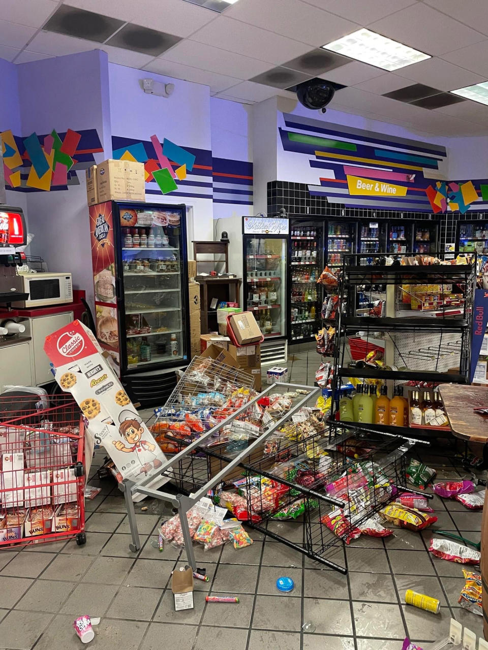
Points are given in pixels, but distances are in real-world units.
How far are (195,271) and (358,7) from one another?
130 inches

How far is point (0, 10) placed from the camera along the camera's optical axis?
433cm

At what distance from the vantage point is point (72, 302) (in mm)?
5582

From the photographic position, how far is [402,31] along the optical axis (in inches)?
195

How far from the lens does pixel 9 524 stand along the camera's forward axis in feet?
9.45

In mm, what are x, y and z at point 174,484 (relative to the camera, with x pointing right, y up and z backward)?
(-498, -1148, -3404)

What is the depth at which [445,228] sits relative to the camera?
1013 centimetres

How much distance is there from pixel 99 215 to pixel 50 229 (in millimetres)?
1018

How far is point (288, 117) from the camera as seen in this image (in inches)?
289

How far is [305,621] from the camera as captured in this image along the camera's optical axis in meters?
2.22

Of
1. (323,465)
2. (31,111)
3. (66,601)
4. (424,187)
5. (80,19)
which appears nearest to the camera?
(66,601)

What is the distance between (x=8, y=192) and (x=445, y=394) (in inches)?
213

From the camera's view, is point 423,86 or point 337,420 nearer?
point 337,420

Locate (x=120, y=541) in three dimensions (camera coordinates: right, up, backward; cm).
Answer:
(-75, -132, -289)

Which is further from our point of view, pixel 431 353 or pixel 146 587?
pixel 431 353

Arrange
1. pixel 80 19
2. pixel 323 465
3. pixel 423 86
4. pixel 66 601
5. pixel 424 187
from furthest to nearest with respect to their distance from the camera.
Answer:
1. pixel 424 187
2. pixel 423 86
3. pixel 80 19
4. pixel 323 465
5. pixel 66 601

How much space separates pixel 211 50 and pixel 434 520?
5.13 metres

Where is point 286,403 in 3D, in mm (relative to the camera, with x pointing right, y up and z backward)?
(404, -739, -4465)

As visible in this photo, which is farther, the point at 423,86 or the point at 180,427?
the point at 423,86

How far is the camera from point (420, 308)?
391 centimetres

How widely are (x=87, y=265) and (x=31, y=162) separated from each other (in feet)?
4.73

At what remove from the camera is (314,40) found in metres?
5.08

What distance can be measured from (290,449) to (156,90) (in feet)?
15.8
